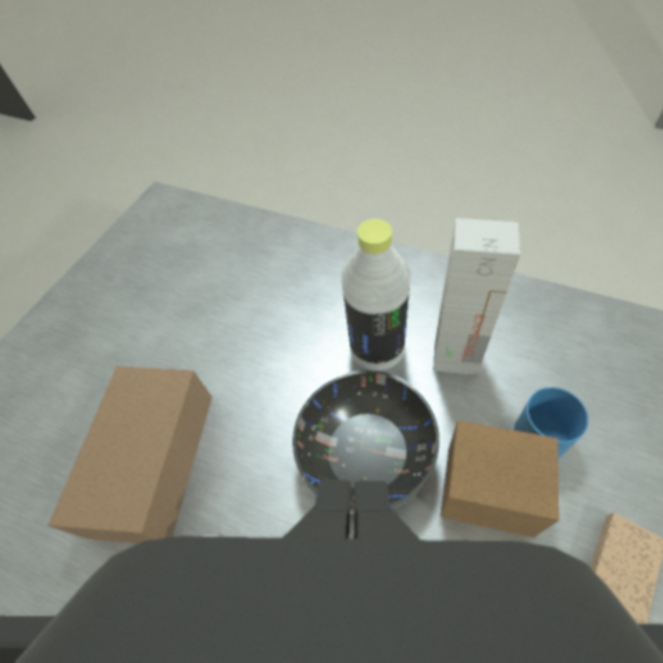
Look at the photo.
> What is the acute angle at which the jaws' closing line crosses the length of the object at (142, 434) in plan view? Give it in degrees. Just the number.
86
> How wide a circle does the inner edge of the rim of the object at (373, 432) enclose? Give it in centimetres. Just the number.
13.4
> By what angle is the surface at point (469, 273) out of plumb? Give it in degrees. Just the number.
0
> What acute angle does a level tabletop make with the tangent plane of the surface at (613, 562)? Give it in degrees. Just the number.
0
